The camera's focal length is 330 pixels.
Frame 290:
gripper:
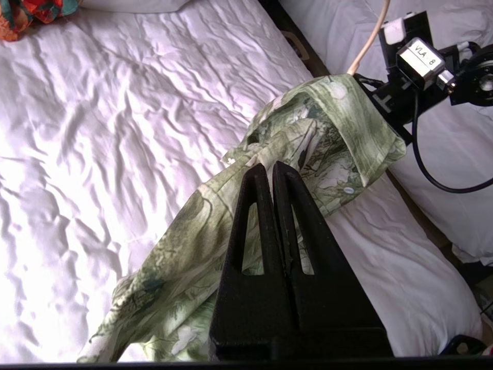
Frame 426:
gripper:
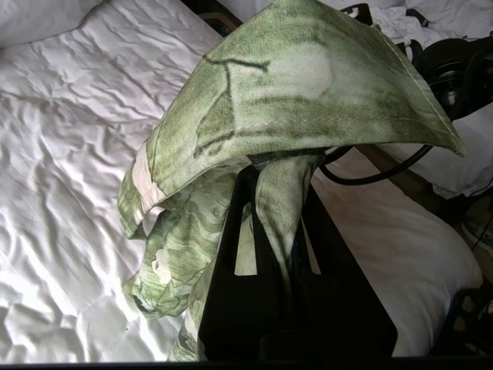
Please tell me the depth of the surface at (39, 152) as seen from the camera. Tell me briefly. The surface at (39, 152) sits 60.3 centimeters from the camera.
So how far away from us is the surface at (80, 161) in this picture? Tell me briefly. The depth of the surface at (80, 161) is 61.1 centimeters.
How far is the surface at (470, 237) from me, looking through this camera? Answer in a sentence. From where the picture was taken, the surface at (470, 237) is about 136.9 centimeters away.
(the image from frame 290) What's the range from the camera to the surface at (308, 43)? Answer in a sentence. The surface at (308, 43) has a depth from the camera of 166.5 centimeters.
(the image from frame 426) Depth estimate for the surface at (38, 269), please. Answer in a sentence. The image puts the surface at (38, 269) at a depth of 48.9 centimeters.
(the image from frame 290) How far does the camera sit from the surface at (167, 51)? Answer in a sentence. Measured from the camera, the surface at (167, 51) is 85.1 centimeters away.
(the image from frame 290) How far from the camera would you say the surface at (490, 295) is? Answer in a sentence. The surface at (490, 295) lies at roughly 141.4 centimeters from the camera.
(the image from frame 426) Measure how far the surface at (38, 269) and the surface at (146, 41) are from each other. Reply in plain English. Straight-line distance, the surface at (38, 269) to the surface at (146, 41): 63.0 centimeters.
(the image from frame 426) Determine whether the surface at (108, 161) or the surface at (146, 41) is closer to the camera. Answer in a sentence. Between the surface at (146, 41) and the surface at (108, 161), the nearer to the camera turns out to be the surface at (108, 161).
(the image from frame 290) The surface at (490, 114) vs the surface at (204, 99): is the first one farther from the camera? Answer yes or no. yes
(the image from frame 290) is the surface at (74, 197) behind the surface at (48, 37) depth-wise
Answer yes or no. no
